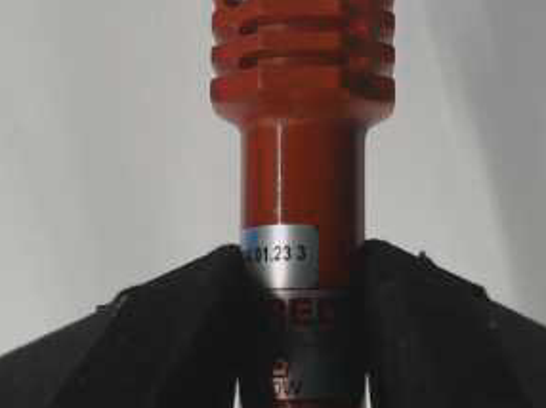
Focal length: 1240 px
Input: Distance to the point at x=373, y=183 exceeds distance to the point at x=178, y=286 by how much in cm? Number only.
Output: 9.2
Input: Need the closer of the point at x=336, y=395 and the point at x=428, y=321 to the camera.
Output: point at x=428, y=321
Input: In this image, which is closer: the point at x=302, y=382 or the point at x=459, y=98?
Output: point at x=302, y=382
